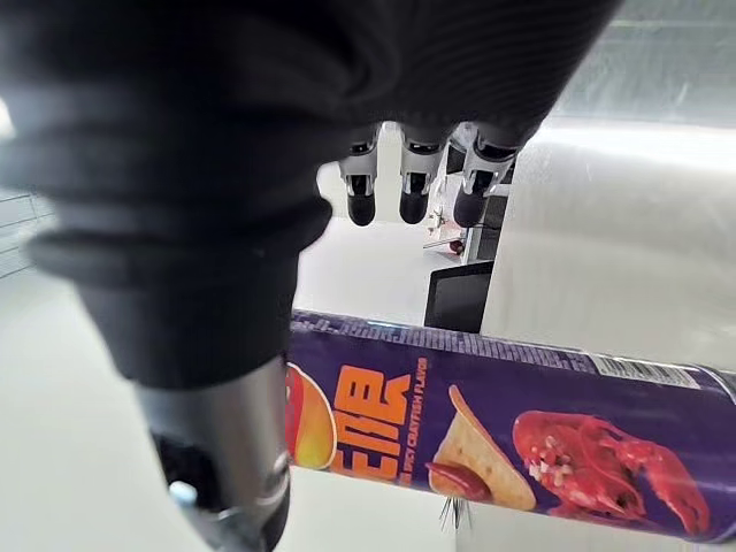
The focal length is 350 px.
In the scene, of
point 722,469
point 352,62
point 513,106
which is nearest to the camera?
point 352,62

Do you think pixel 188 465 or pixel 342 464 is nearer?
pixel 188 465

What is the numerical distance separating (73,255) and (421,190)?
15.9cm

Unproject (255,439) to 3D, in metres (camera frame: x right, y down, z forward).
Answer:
(-0.020, 0.030, 0.069)

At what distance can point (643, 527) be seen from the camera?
11.5cm

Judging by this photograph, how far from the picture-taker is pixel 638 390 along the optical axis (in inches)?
4.78

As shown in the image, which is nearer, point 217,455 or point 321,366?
point 217,455

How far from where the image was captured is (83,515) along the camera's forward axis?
720 mm

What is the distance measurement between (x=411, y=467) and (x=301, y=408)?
0.140 feet

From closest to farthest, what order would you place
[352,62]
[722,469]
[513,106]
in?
[352,62] → [513,106] → [722,469]

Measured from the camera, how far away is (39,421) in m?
0.883

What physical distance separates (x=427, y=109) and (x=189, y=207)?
51 mm

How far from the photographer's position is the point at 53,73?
3.9 cm

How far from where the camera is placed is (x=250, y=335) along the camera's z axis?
0.199 feet

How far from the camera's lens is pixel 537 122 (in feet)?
0.283

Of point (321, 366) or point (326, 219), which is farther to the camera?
point (321, 366)

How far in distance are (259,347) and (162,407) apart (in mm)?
20

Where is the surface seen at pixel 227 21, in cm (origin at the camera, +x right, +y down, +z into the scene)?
(-1.5, -3.1, 4.0)

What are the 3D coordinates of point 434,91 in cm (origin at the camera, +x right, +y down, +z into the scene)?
(1.5, -3.9, 6.8)

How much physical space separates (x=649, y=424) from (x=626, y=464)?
0.61 inches

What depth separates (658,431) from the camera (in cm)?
11.5

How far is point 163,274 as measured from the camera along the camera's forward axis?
0.050 metres
